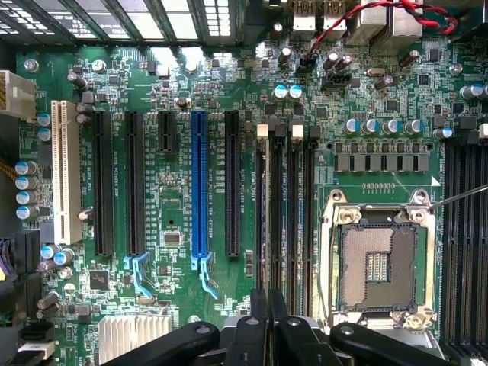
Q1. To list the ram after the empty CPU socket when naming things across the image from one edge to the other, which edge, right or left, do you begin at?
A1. Right.

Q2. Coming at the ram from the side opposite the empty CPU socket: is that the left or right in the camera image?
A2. Left.

